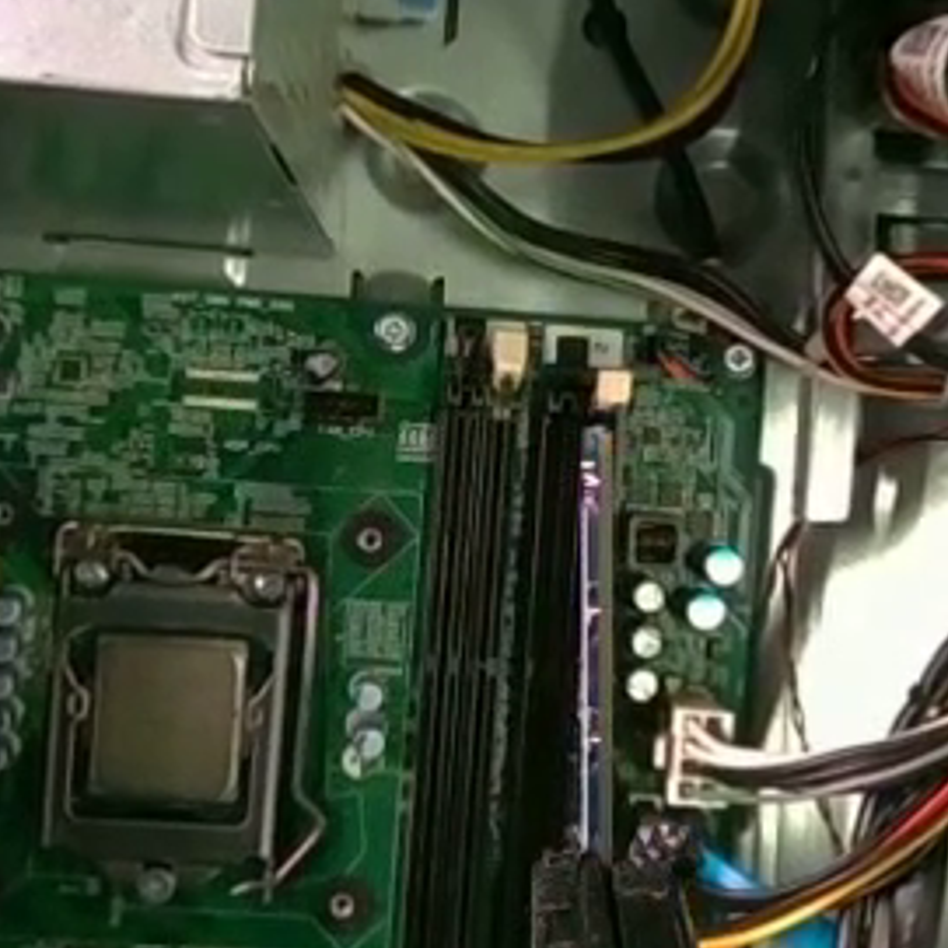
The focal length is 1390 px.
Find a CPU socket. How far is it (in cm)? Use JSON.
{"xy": [183, 627], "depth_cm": 28.0}
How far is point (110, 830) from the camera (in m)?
0.277
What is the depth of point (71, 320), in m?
0.286
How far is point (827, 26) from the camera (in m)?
0.306
